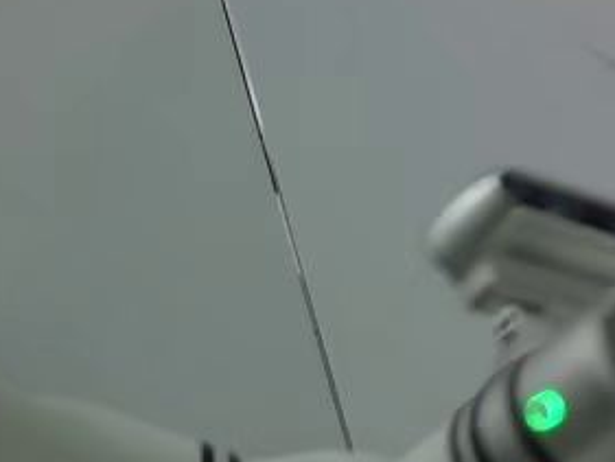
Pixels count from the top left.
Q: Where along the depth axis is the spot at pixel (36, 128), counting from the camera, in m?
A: 0.859 meters
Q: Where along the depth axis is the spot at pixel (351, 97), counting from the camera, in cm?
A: 88.6 centimeters
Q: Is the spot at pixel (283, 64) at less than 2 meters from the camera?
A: yes
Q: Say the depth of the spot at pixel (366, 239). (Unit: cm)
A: 87.7 centimeters
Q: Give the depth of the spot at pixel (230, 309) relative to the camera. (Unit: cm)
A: 86.1 centimeters
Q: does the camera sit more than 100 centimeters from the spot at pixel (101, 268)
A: no
